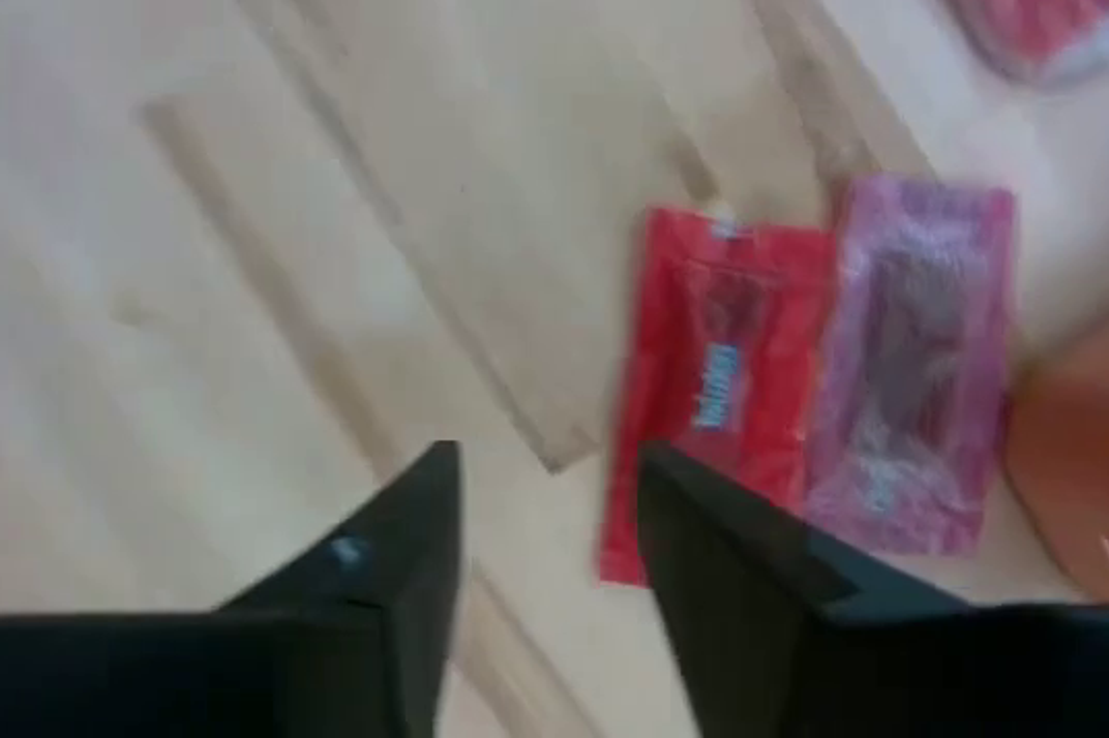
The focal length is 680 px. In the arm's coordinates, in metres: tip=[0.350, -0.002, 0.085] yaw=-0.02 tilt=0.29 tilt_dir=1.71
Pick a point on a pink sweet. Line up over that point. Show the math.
Pink sweet: at (909, 356)
Spot straight below the gripper: (552, 403)
Error right in the image: about 0.106 m
Error up in the image: about 0.015 m
Image right, in the arm's axes = (cos(yaw), sin(yaw)) = (cos(-0.02), sin(-0.02)) = (1.000, -0.020)
Image up, in the arm's axes = (-sin(yaw), cos(yaw)) = (0.020, 1.000)
Move = error right * image right + error up * image up = 0.106 * (1.000, -0.020) + 0.015 * (0.020, 1.000) = (0.106, 0.013) m
Goal = tip + move = (0.350, -0.002) + (0.106, 0.013) = (0.456, 0.011) m
Length of the move = sqrt(0.106^2 + 0.013^2) = 0.107 m
Lined up before the move (within 0.02 m)? 0.107 >= 0.02, so no
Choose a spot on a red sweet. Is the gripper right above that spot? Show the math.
Red sweet: at (723, 397)
Spot straight below the gripper: (552, 403)
Error right in the image: about 0.049 m
Error up in the image: about 0.002 m
Image right, in the arm's axes = (cos(yaw), sin(yaw)) = (cos(-0.02), sin(-0.02)) = (1.000, -0.020)
Image up, in the arm's axes = (-sin(yaw), cos(yaw)) = (0.020, 1.000)
Move = error right * image right + error up * image up = 0.049 * (1.000, -0.020) + 0.002 * (0.020, 1.000) = (0.049, 0.001) m
Goal = tip + move = (0.350, -0.002) + (0.049, 0.001) = (0.399, -0.001) m
Length of the move = sqrt(0.049^2 + 0.001^2) = 0.049 m
Lined up (within 0.02 m)? 0.049 >= 0.02, so no
